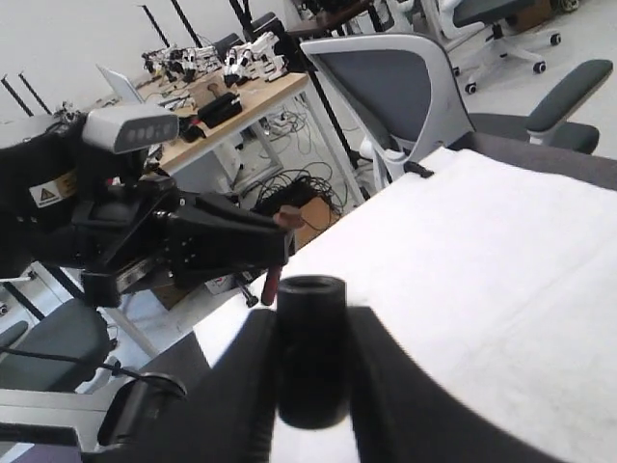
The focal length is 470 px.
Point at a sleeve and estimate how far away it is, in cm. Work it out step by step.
Location: (311, 370)
Endpoints: (312, 275), (312, 429)
Apparent size = 429 - 275 = 154 px
Real size ≈ 3.5 cm
Distance = focal length · real size / apparent size = 470 · 3.5 / 154 = 10.7 cm
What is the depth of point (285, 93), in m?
1.90
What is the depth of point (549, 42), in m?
2.82
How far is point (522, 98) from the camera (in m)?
2.48
